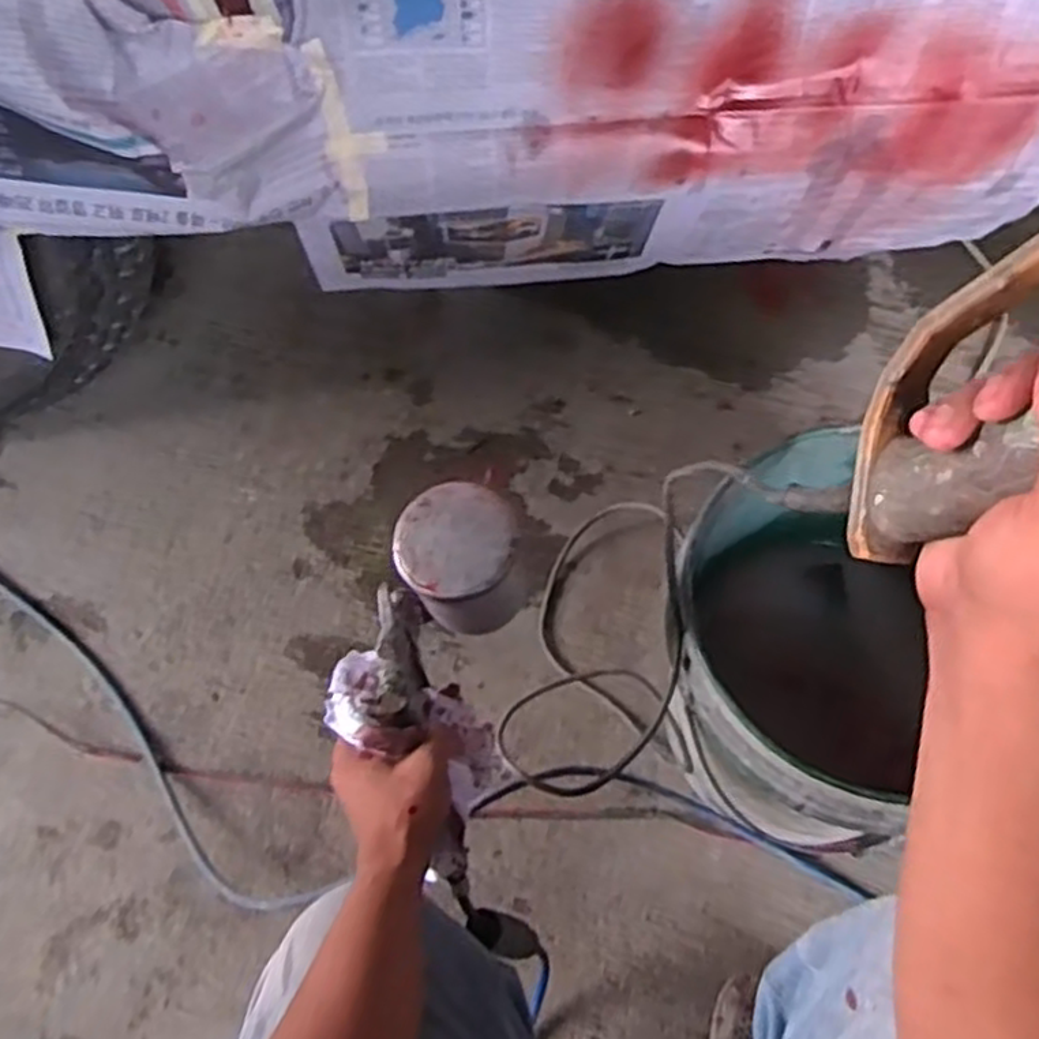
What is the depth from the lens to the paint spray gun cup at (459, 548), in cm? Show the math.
Opposite edges: (459, 481), (459, 634)
True size parallel to the image plane: about 10.2 cm
Size in pixels = 634 - 481 = 153 px
Focal length: about 910 px
Distance from the camera = focal length * true size / size in pixels = 910 * 10.2 / 153 = 60.7 cm
